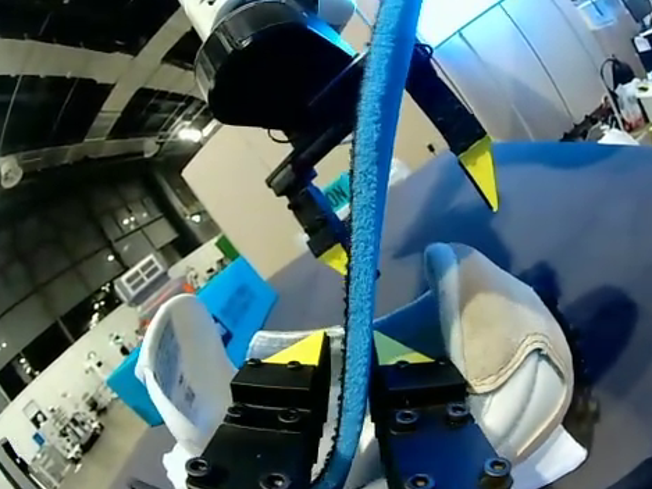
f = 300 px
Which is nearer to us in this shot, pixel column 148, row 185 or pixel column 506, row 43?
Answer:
pixel column 506, row 43
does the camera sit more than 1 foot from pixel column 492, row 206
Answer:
no
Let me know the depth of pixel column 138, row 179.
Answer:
22.3 feet
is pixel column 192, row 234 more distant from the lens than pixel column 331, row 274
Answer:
yes
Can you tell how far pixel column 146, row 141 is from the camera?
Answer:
20.3 feet
